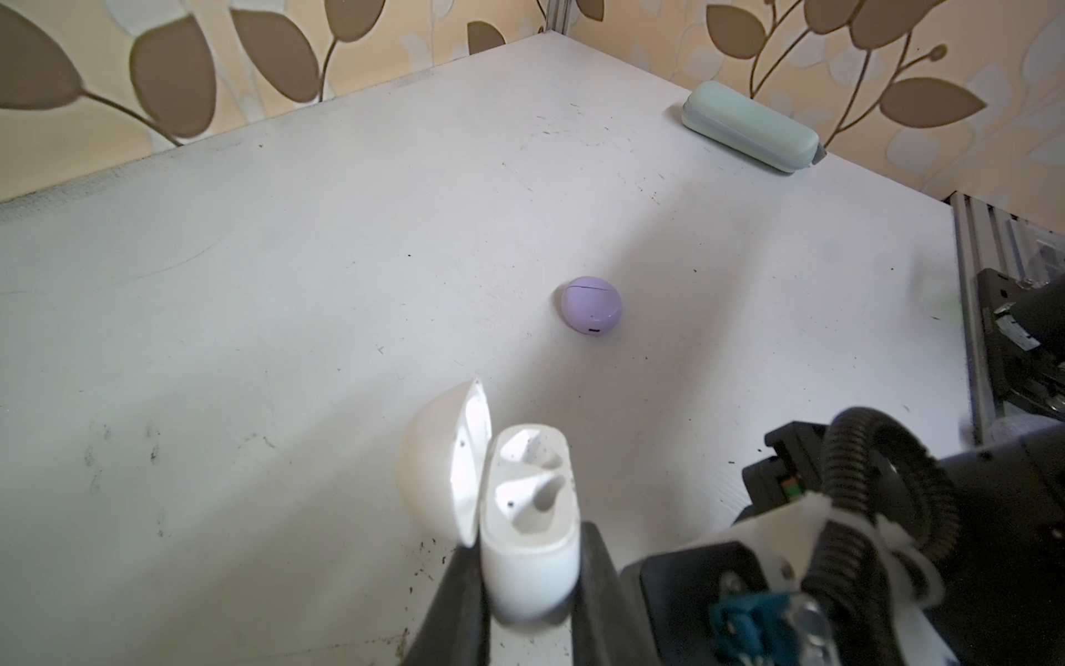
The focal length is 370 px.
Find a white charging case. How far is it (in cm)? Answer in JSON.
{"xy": [460, 473], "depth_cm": 7.9}
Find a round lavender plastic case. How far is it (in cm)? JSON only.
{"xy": [589, 294], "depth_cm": 29.4}
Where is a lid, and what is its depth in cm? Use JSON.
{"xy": [449, 431], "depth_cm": 8.4}
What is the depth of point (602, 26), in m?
0.73
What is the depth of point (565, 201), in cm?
39.8
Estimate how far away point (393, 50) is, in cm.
52.0
